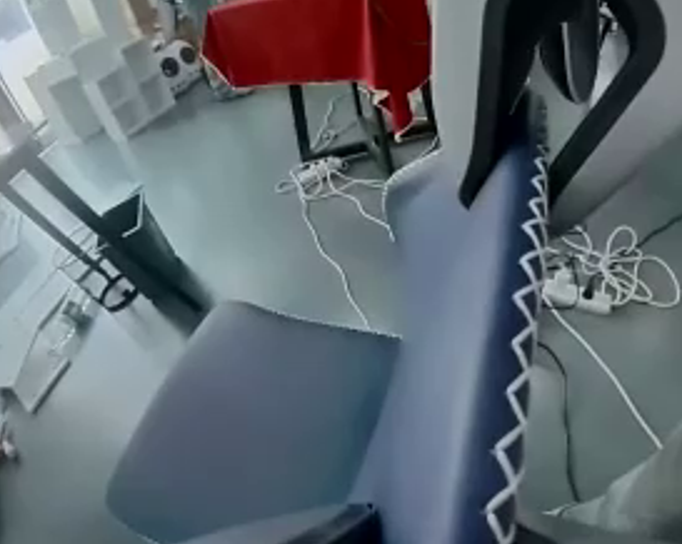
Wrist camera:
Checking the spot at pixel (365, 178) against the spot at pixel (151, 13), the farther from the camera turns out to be the spot at pixel (151, 13).
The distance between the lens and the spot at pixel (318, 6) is 1037 mm.
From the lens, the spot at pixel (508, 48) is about 107 mm away.
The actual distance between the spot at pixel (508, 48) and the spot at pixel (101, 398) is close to 1463 mm.
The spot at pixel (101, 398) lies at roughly 1176 mm from the camera.
